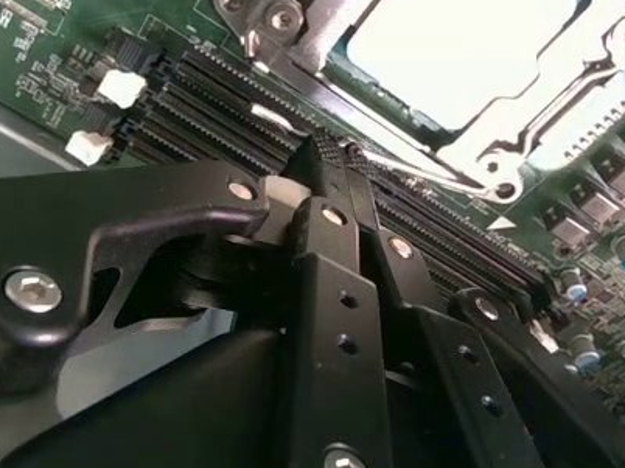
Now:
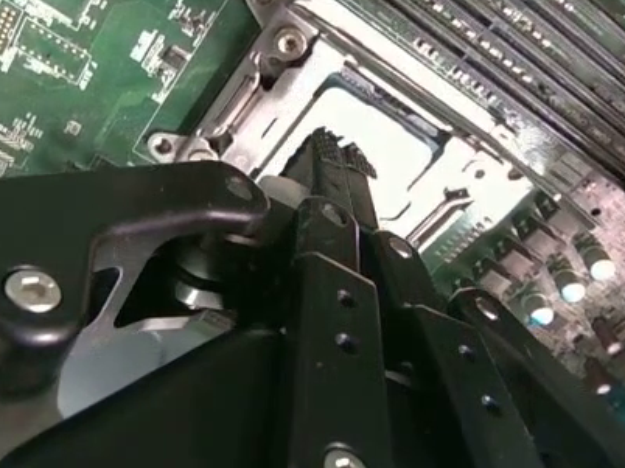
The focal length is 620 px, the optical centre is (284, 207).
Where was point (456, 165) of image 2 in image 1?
[602, 23]
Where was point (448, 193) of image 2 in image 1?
[586, 64]
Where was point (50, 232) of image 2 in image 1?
on the gripper
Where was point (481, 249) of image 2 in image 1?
[611, 144]
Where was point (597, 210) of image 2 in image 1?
out of view
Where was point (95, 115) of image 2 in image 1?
out of view
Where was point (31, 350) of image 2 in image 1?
on the gripper
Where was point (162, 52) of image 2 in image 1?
out of view
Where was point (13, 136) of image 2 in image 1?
out of view
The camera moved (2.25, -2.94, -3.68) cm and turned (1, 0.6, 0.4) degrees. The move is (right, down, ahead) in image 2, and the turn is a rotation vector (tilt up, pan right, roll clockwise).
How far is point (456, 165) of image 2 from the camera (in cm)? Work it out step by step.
Match in image 1: (602, 23)
Lens distortion: small
Corrected for the turn = (602, 23) rotated by (-1, -0.6, -0.4) degrees = (591, 33)
Parallax in x = 591 − 456 = 135 px
Pixels from centre = 591 − 284 = 307 px
Depth = (focal length × move right − pixels from centre × move ahead) ÷ parallax = (620 × 2.25 − 307 × (-3.68)) ÷ 135 = (1395 − (-1129.76)) ÷ 135 = 2524.76 ÷ 135 = 18.7 cm
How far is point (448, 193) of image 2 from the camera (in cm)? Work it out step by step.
Match in image 1: (586, 64)
Lens distortion: small
Corrected for the turn = (586, 64) rotated by (-1, -0.6, -0.4) degrees = (576, 74)
Parallax in x = 576 − 448 = 128 px
Pixels from centre = 576 − 284 = 292 px
Depth = (focal length × move right − pixels from centre × move ahead) ÷ parallax = (620 × 2.25 − 292 × (-3.68)) ÷ 128 = (1395 − (-1074.56)) ÷ 128 = 2469.56 ÷ 128 = 19.3 cm
